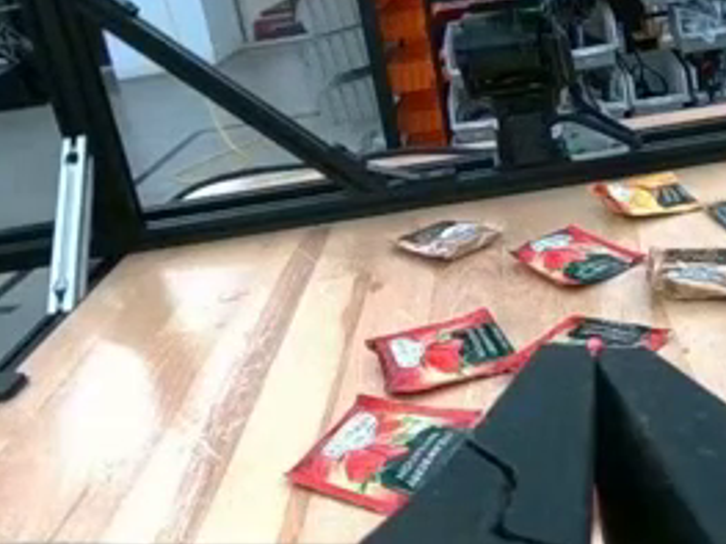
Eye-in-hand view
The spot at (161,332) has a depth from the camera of 632mm.
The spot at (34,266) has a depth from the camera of 830mm.
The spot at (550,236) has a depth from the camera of 625mm.
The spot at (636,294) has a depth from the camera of 524mm.
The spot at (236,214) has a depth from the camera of 801mm.
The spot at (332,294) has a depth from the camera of 627mm.
